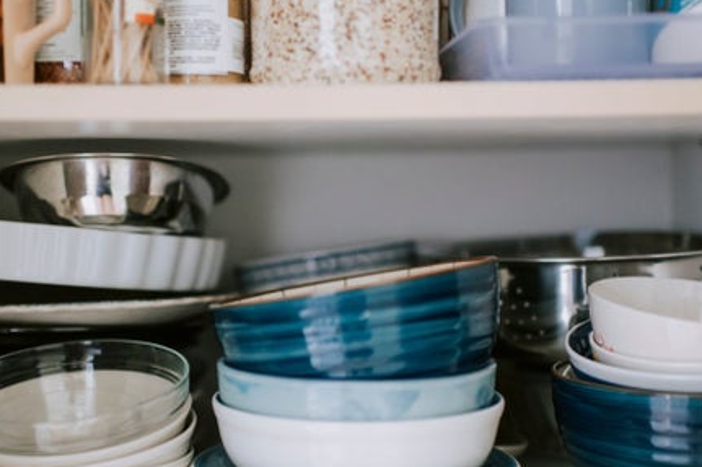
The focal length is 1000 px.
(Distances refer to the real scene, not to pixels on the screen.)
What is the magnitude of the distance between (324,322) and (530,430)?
38 centimetres

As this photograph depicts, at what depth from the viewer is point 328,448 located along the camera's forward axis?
30.2 inches

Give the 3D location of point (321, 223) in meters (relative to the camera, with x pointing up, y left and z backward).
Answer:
(0.01, 0.04, -1.24)

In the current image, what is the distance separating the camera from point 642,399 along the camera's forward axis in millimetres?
806

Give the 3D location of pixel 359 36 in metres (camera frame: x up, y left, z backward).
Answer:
(0.16, -0.01, -0.81)

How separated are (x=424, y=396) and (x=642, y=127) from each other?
0.35m

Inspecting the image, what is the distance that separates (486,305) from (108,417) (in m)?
0.32

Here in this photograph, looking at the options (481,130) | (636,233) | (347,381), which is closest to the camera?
(347,381)

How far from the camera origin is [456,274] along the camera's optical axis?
795 mm

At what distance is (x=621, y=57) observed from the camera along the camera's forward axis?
31.9 inches

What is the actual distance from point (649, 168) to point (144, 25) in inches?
28.3

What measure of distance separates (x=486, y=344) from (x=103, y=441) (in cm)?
32

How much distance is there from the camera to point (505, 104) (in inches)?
30.6

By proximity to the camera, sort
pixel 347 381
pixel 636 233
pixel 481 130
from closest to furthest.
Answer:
1. pixel 347 381
2. pixel 481 130
3. pixel 636 233

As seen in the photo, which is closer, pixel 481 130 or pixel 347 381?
pixel 347 381

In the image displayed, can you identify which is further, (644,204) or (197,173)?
(644,204)

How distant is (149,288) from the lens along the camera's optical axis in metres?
0.94

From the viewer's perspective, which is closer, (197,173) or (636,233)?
(197,173)

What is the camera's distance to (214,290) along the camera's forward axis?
1.04 m

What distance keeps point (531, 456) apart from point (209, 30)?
0.57 meters

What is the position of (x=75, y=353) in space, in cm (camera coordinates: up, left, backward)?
(-11, 26, -92)

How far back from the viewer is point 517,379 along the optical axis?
1.04 meters

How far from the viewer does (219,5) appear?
850 mm
